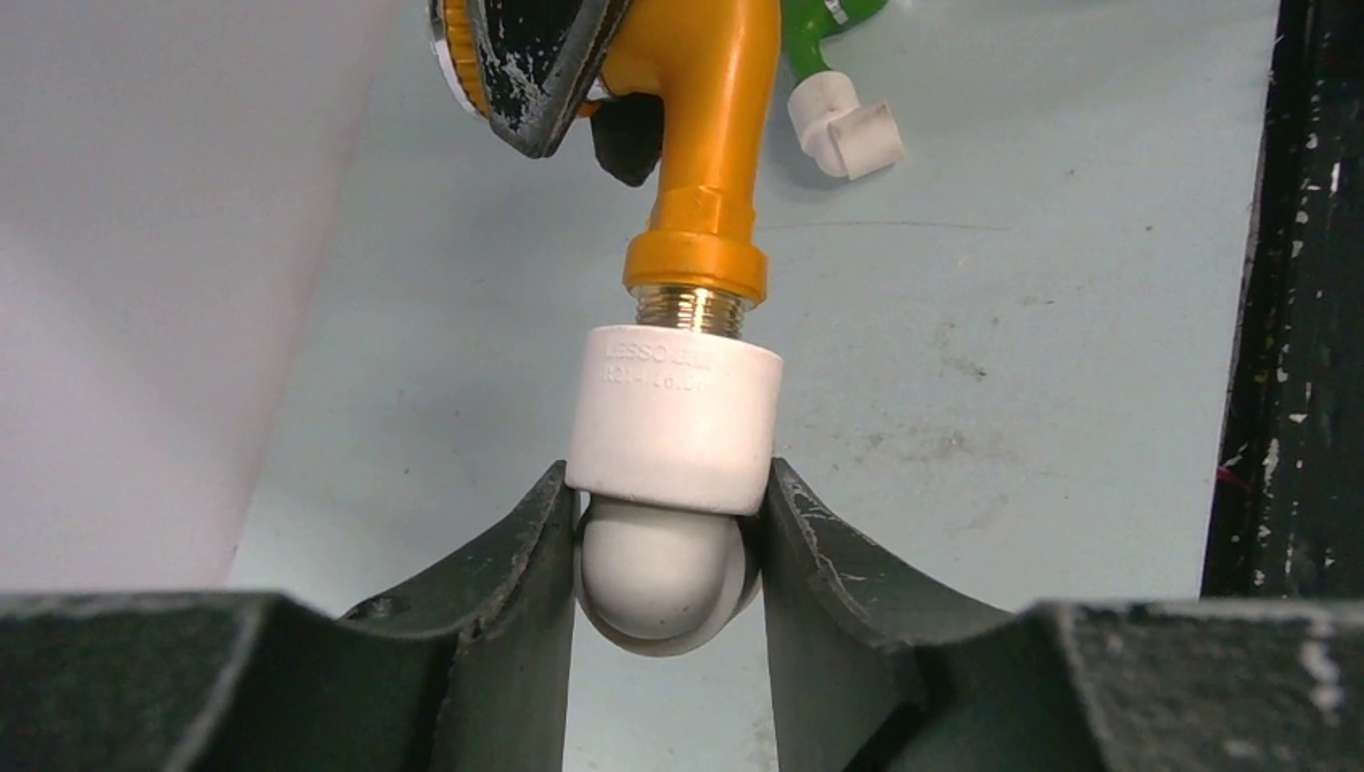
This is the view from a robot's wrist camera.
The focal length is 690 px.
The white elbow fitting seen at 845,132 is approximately 48 millimetres in width.
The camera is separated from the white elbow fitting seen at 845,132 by 358 millimetres.
